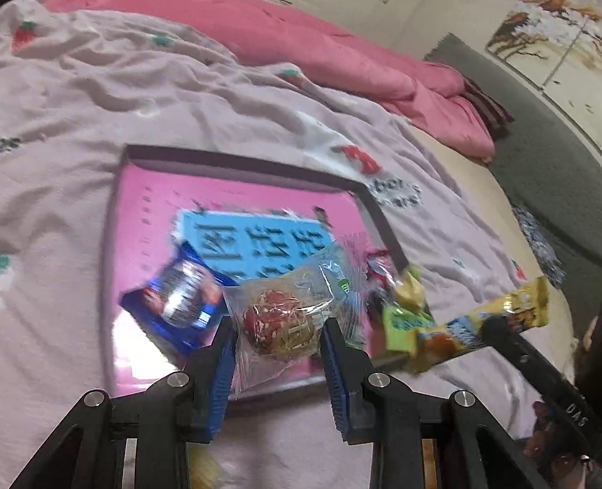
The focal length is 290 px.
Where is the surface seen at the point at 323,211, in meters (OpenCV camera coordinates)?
(0.027, -0.040, 0.344)

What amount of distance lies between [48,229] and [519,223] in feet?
4.905

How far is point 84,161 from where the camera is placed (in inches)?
8.32

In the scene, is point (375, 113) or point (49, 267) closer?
point (49, 267)

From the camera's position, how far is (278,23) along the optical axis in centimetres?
61.8

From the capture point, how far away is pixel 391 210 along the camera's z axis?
0.407m

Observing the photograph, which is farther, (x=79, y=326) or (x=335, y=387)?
(x=79, y=326)

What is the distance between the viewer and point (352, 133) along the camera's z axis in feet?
1.623

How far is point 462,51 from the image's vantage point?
1.498m

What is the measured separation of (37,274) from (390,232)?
0.366 meters

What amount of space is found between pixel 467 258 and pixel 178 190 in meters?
0.447

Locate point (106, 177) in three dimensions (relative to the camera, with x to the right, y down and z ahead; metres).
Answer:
(-0.183, -0.065, 0.221)

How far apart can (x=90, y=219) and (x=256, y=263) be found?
153 mm

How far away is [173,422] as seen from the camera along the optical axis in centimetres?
5.7

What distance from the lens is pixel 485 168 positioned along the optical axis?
4.214ft

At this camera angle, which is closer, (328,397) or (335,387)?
(335,387)

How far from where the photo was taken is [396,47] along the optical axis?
236.0 centimetres

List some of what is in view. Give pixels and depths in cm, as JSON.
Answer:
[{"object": "blue packet", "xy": [176, 300], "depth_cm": 17.3}, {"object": "yellowish snack", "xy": [204, 472], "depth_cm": 12.1}, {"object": "red sweet", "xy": [283, 324], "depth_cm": 11.6}, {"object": "pink tray", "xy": [139, 231], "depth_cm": 21.1}]
